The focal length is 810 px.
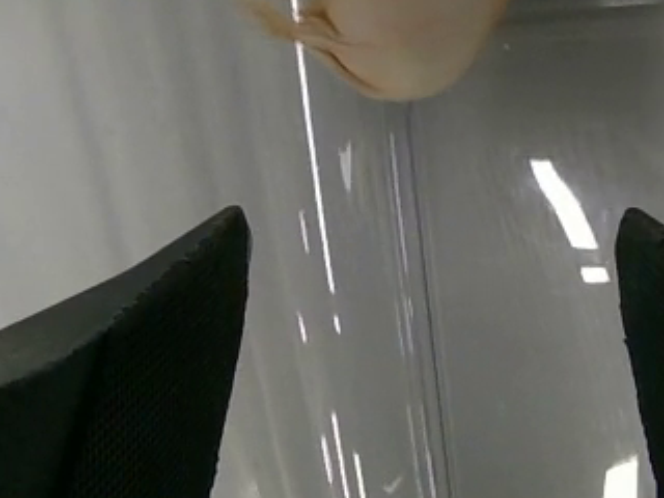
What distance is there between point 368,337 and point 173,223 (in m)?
0.062

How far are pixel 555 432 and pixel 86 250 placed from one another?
142 millimetres

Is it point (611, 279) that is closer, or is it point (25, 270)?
point (611, 279)

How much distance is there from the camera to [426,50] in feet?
0.497

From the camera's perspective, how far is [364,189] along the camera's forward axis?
0.679 ft

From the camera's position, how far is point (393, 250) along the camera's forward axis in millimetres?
213

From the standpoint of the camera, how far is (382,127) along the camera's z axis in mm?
198

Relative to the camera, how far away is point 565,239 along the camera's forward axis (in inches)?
7.71

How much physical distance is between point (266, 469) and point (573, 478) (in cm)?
9.3

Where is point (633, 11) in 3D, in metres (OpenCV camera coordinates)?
(0.066, -0.051, 0.166)

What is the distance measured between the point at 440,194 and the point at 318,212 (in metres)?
0.033

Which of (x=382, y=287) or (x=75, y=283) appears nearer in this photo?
(x=382, y=287)

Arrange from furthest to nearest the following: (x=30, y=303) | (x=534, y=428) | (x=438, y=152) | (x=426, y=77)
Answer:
(x=30, y=303) > (x=534, y=428) > (x=438, y=152) > (x=426, y=77)

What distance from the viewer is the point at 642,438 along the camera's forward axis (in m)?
0.215

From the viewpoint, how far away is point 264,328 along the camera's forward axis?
235mm

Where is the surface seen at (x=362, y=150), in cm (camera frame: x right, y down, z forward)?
(0.8, -2.5, 20.2)

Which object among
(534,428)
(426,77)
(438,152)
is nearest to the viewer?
(426,77)

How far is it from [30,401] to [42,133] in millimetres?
157

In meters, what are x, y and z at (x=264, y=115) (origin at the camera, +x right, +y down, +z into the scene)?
(-0.017, -0.034, 0.205)

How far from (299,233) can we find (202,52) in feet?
0.173

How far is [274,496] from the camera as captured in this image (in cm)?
26.4

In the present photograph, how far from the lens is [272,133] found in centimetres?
20.7

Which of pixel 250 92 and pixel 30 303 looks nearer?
pixel 250 92
